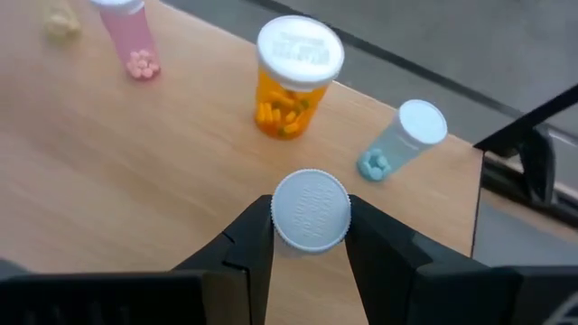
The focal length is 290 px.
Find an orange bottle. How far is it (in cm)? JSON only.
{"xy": [296, 76], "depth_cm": 13.9}
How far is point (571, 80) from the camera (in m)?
1.55
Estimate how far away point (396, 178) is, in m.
0.20
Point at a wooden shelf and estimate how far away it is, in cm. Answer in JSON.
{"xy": [135, 162], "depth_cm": 17.7}
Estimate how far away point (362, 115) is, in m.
0.22
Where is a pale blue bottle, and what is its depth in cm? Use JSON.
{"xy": [400, 138], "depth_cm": 15.0}
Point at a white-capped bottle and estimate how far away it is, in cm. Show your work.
Location: (311, 209)
Edges: (311, 169), (311, 253)
Size in pixels = 253 - 169 = 84 px
True size ≈ 2.7 cm
Depth = focal length × true size / size in pixels = 290 × 2.7 / 84 = 9.3 cm
